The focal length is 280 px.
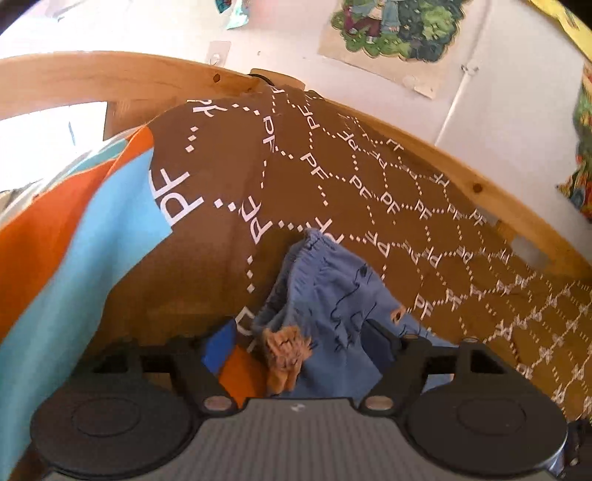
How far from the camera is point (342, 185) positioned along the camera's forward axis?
0.279 m

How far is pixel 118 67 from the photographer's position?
0.176 meters

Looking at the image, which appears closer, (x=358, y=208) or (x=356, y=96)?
(x=358, y=208)

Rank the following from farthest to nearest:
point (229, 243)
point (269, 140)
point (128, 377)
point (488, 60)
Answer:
point (488, 60) → point (269, 140) → point (229, 243) → point (128, 377)

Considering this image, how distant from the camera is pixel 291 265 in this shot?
0.183 m

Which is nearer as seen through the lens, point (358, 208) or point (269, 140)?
point (269, 140)

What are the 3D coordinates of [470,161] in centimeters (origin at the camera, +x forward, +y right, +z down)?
(45.8, 35.0, -19.5)

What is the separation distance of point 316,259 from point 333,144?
17.3 centimetres

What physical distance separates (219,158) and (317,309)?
0.114 metres

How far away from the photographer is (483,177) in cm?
41.3

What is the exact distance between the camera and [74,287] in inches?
2.95

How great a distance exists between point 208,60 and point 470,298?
74.4 cm

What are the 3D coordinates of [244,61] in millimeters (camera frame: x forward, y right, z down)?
(505, -126, -448)

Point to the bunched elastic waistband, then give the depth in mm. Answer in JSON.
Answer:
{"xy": [315, 289], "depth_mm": 182}

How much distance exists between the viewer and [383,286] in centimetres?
23.4

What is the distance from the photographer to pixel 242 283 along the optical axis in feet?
0.547

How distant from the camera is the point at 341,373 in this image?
168 millimetres

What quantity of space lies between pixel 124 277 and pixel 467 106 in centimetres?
60.2
